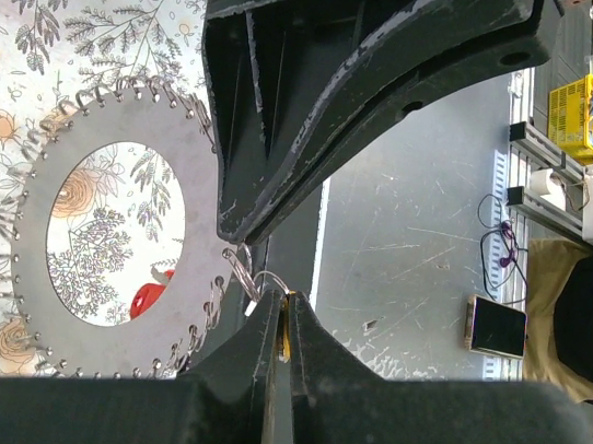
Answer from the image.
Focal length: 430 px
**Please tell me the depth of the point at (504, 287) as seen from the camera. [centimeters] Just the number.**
66.9

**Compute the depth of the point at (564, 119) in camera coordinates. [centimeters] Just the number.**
290.3

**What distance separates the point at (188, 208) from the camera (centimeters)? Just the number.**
17.6

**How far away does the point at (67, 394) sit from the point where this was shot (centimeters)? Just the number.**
3.3

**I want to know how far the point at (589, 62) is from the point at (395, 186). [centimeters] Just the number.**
400.5

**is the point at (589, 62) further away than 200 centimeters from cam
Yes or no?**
Yes

